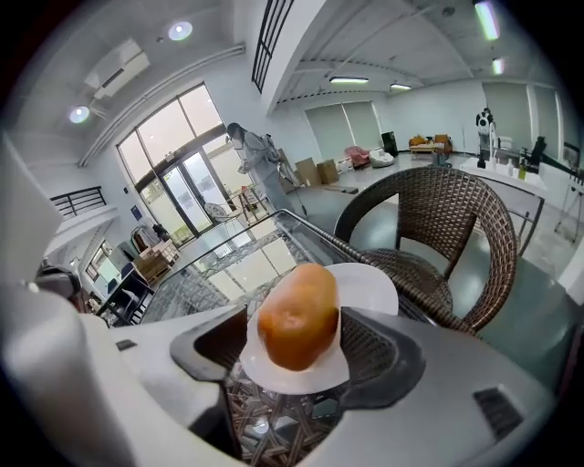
How far does the camera sit from point (192, 234)? Answer in m. Tell me briefly. Answer: 3.66 metres or so.
Let me know the depth of point (228, 204). Answer in m. Tell me briefly. Answer: Looks like 3.60 metres.
So how far is point (228, 204) from point (298, 118)? Answer in m. Tell me briefly. Answer: Estimated: 3.19 metres.
So is point (298, 118) further from the camera than 2 metres, would you say? Answer yes or no. Answer: Yes
What distance separates point (402, 151) from the camera? Answer in m. Tell me briefly. Answer: 4.02 metres from the camera.
How far does point (268, 199) lie from the point of view of this shot? Answer in m. Tell me briefly. Answer: 1.76 metres or so.
How far off is point (373, 178) from whoever took this picture? Answer in m. Tell me briefly. Answer: Roughly 2.96 metres.
